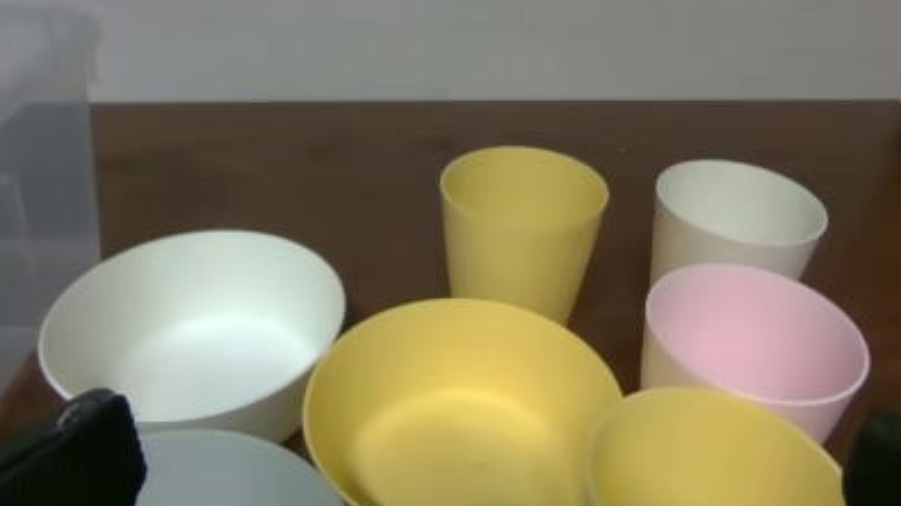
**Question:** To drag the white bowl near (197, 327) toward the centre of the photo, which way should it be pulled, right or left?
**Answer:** right

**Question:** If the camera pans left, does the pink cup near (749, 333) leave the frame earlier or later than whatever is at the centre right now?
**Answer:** earlier

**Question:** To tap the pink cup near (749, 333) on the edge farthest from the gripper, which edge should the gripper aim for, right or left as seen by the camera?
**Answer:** right

